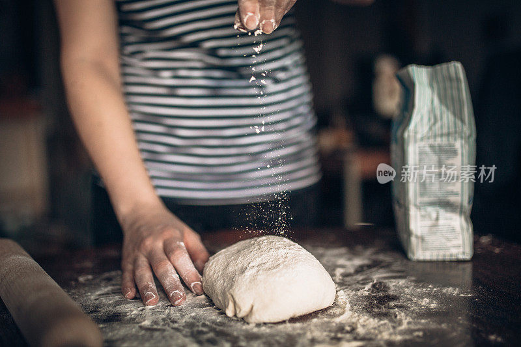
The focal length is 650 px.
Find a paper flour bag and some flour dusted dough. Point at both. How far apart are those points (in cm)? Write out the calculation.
Paper flour bag: pixel (434, 163), depth ≈ 85.1 cm
Flour dusted dough: pixel (267, 280), depth ≈ 72.2 cm
Gap in the image plane ≈ 25.3 cm
Depth gap = 85.1 - 72.2 = 12.9 cm
Total distance = √(gap in the image plane² + depth gap²) = √(25.3² + 12.9²) = 28.4 cm
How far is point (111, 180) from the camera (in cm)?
91.0
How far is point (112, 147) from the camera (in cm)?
91.4
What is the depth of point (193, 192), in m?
1.029
